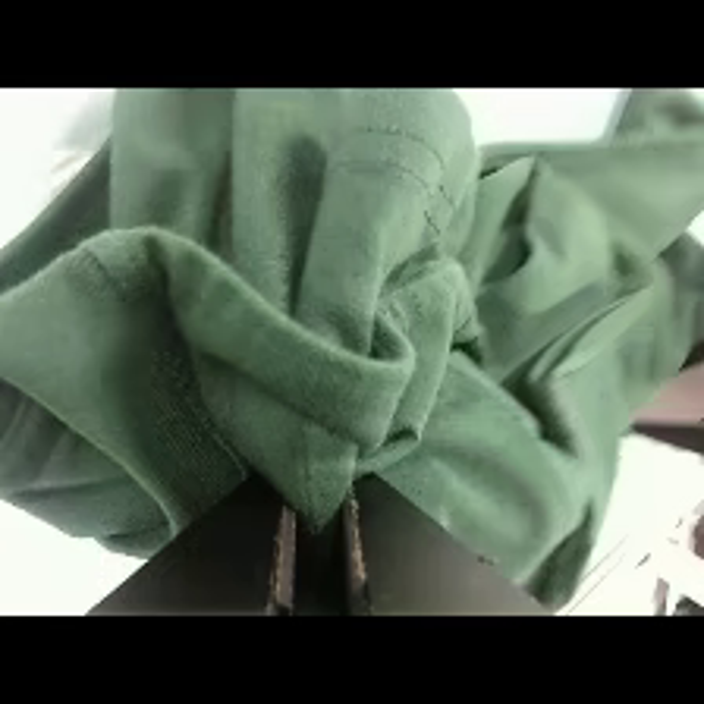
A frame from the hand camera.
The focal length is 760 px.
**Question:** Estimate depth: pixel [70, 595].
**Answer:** around 8.7 inches

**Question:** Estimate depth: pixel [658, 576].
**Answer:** around 22.3 inches

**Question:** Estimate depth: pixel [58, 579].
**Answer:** around 8.5 inches

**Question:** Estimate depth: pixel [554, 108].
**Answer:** around 13.3 inches

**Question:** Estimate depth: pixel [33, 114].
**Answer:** around 7.2 inches

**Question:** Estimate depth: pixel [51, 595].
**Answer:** around 8.5 inches

